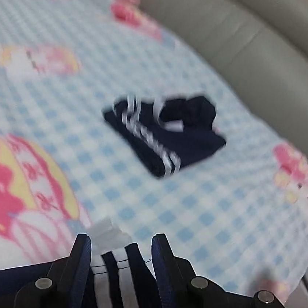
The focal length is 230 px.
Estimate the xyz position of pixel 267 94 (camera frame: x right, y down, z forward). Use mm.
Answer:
(325, -174, 569)

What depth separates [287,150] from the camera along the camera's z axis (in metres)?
0.446

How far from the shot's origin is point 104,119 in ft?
1.009

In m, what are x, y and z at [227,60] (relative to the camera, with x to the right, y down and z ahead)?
(0.221, -0.274, 0.594)

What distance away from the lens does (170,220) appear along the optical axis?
0.787ft

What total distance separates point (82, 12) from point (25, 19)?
0.476ft

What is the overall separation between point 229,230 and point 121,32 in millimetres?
452

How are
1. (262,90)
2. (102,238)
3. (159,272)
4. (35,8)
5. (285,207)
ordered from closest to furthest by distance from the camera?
(159,272) < (102,238) < (285,207) < (35,8) < (262,90)

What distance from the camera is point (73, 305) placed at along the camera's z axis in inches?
2.52

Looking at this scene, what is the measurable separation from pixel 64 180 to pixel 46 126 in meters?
0.086

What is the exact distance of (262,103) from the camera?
22.72 inches

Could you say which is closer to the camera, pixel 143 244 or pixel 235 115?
pixel 143 244

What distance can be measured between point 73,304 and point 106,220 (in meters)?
0.160

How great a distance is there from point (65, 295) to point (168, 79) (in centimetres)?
43.7

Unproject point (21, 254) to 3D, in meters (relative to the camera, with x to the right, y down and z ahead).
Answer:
(-0.110, 0.083, 0.151)

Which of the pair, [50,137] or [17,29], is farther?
[17,29]

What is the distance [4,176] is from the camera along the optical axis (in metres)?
0.183

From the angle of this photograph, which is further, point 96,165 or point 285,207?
point 285,207

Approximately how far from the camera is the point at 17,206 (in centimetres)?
17.6

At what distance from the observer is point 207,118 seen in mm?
395

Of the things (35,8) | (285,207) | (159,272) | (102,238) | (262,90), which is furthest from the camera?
(262,90)

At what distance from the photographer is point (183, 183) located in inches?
10.50

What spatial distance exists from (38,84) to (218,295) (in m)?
0.359
